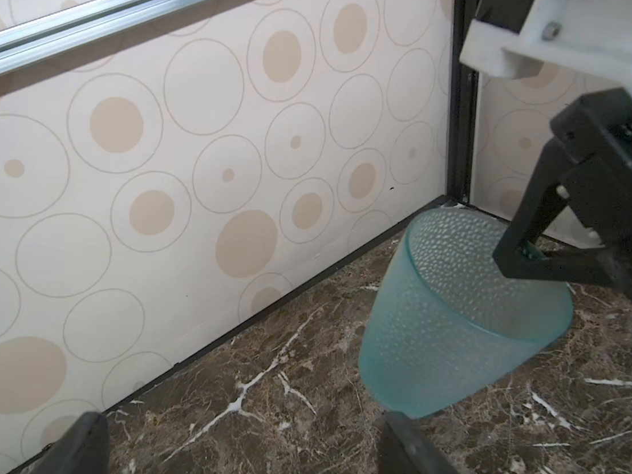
[request] is the point at <325, 8> nearer to camera compared to the black corner post at <462, 118>
Reply YES or NO.
[reply] YES
[request] Are the camera and the point at <422, 100> separated by more than 40 inches? Reply YES or NO.
[reply] NO
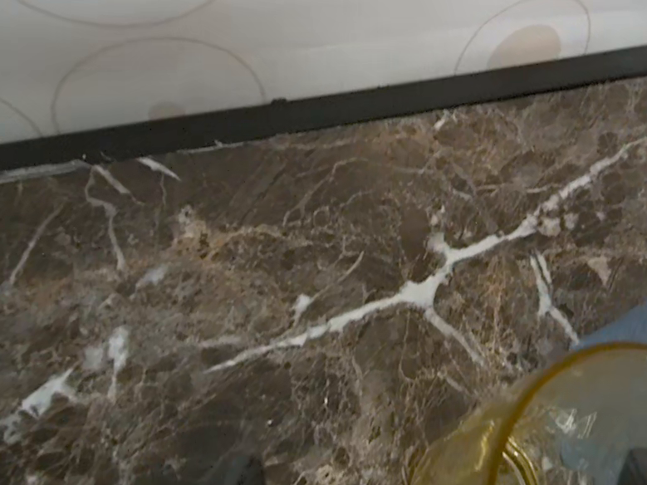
[request] Are the camera and the point at <248, 380> separated by more than 30 inches? Reply YES or NO.
[reply] NO
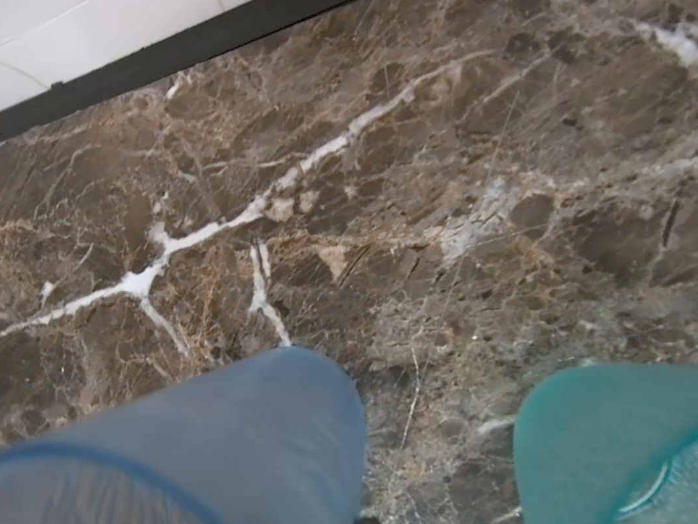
[request] Are the camera and the point at <449, 292> separated by more than 20 inches? Reply YES or NO.
[reply] NO
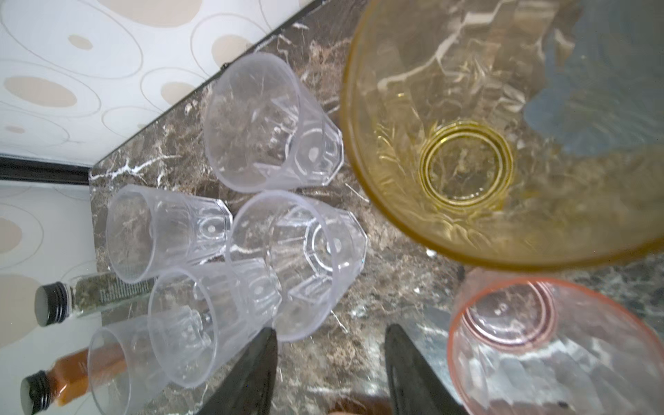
[request] Are the camera and the point at <472, 196> separated by more than 3 inches? Reply YES or NO.
[reply] YES
